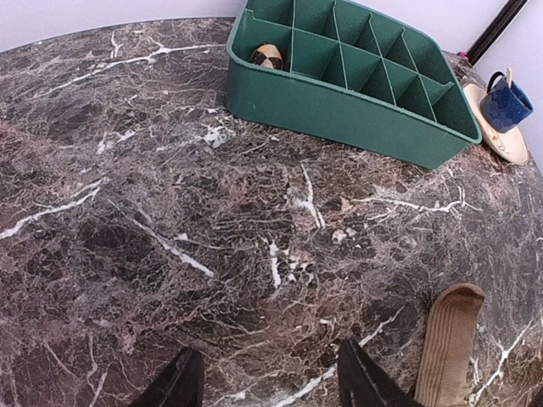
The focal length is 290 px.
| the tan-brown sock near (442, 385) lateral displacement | right 182 mm |
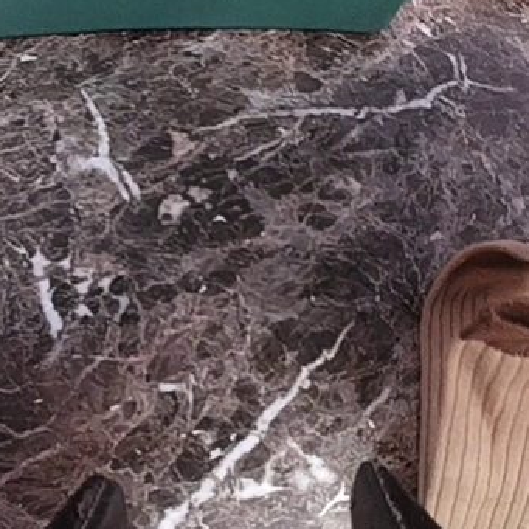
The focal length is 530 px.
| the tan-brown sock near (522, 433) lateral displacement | right 135 mm |
